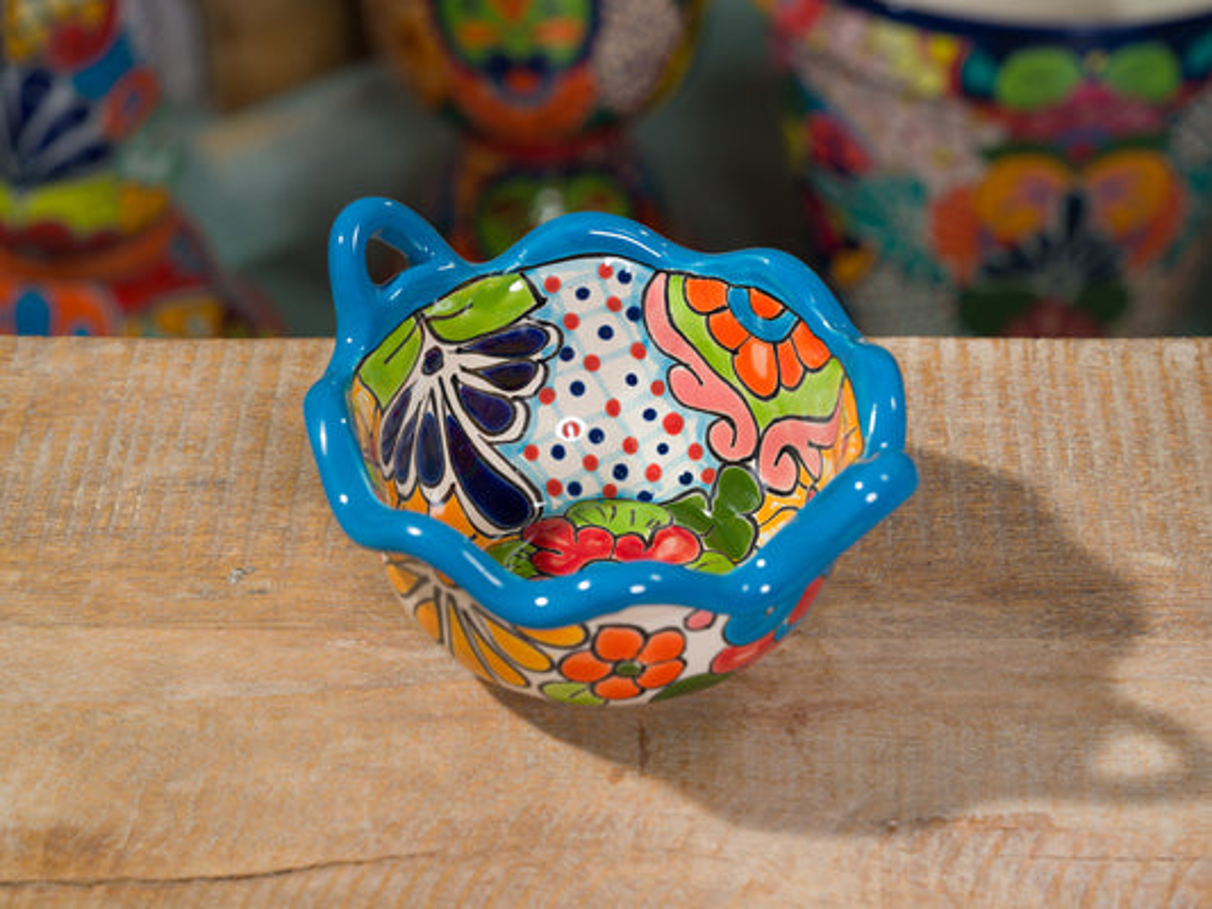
- real length of the blue scalloped rim at (596,580): 0.139 meters
- breadth of the hand-painted talavera pottery at (601,446): 0.159 meters
- the blue scalloped rim at (596,580) distance from lens: 0.546 meters
- the hand-painted talavera pottery at (601,446) camera distance: 0.673 meters
